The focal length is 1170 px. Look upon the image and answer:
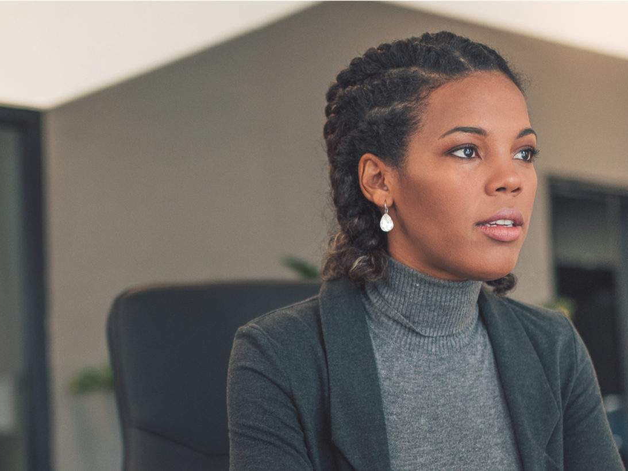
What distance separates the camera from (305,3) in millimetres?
4895

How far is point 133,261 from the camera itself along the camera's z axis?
449 cm

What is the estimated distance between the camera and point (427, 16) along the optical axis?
523 centimetres

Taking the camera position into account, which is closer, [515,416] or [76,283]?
[515,416]

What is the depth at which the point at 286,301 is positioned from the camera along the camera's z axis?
1.51 meters

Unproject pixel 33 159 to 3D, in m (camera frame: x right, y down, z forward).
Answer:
(-1.07, -0.29, 4.43)

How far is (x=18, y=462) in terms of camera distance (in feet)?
14.4

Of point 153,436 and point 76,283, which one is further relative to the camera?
point 76,283

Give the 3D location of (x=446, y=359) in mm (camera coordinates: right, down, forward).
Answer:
(123, 116, 1100)

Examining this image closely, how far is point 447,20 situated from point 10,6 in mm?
2336

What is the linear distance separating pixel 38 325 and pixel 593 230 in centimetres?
305

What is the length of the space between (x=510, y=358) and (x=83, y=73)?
135 inches

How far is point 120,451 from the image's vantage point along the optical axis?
450cm

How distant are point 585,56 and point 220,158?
7.77 feet

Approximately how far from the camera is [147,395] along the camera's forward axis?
4.77 feet

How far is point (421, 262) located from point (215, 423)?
0.49 metres

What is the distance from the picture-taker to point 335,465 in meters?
1.06

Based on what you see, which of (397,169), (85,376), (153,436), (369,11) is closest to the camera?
(397,169)

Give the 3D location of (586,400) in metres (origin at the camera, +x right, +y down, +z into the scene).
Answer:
(0.27, 0.16, 1.18)

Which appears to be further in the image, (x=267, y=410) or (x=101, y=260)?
(x=101, y=260)

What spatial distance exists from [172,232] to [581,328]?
2.43m

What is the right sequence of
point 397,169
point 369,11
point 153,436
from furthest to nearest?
point 369,11 → point 153,436 → point 397,169

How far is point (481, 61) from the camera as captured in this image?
1048 millimetres
